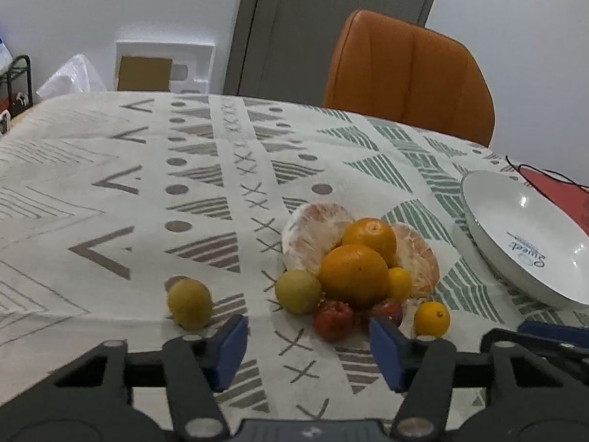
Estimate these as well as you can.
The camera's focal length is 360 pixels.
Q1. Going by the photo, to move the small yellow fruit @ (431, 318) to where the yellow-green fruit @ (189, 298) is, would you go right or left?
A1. Left

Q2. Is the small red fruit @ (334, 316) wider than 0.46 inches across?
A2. Yes

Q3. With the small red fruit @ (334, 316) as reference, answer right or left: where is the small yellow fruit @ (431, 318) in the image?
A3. Right

